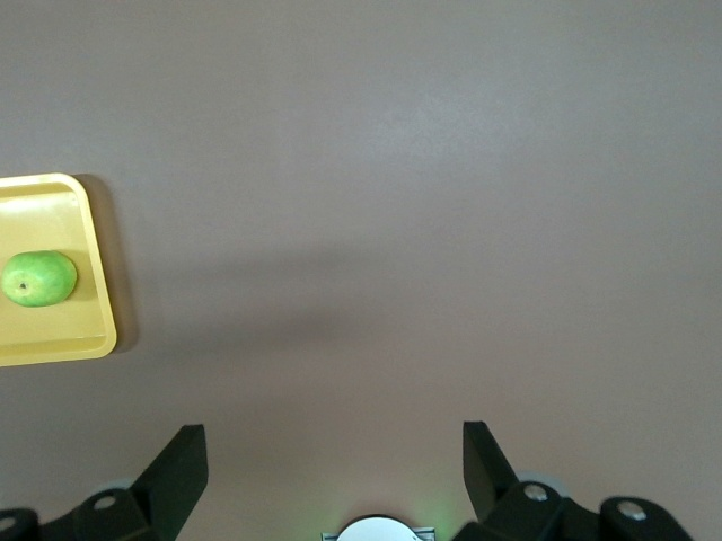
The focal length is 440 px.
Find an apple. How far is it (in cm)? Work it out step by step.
Pixel: (38, 278)
Edges: (38, 251), (38, 306)
Size in pixels = 306 - 251 = 55 px
True size ≈ 7.2 cm
Depth = focal length × true size / size in pixels = 440 × 7.2 / 55 = 57.6 cm
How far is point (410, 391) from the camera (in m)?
0.661
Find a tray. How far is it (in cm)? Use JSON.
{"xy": [43, 207], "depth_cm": 61.1}
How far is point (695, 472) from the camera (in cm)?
68.3
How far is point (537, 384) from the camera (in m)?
0.656
